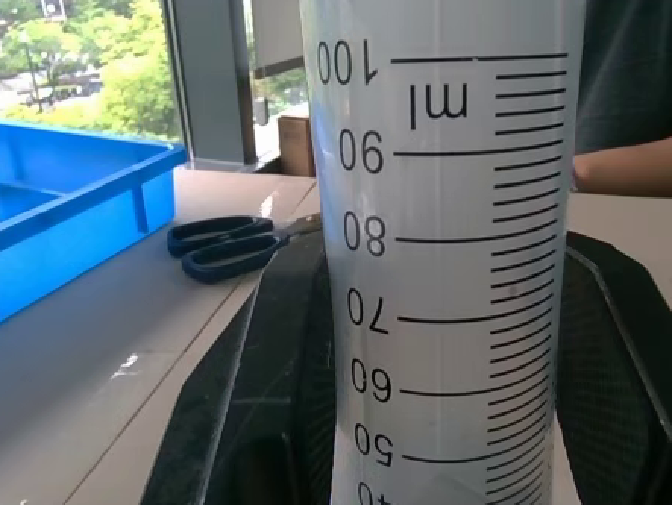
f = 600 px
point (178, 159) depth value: 48.6 cm
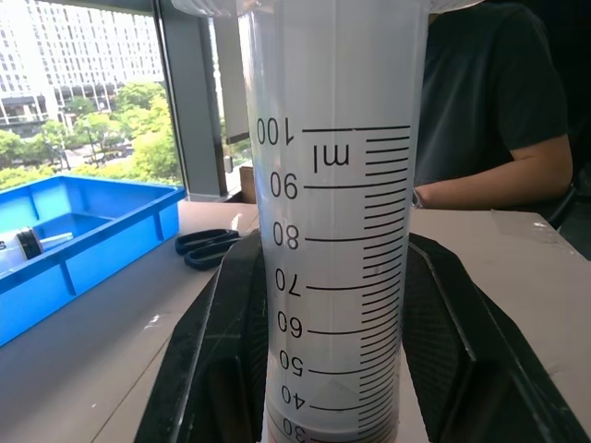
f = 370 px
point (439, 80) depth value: 69.1 cm
